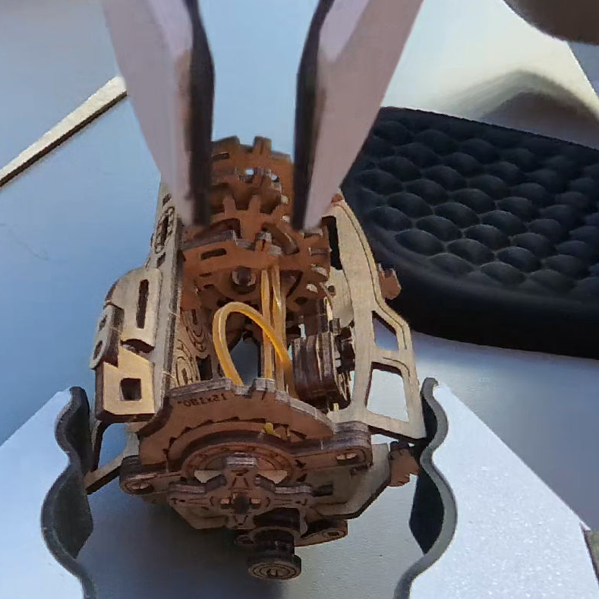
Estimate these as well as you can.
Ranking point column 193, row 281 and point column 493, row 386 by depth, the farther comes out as point column 493, row 386.
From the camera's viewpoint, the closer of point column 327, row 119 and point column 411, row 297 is point column 327, row 119.
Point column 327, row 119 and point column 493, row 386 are sixteen centimetres apart.
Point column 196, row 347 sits fourteen centimetres from the camera.
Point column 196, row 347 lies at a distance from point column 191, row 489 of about four centimetres.
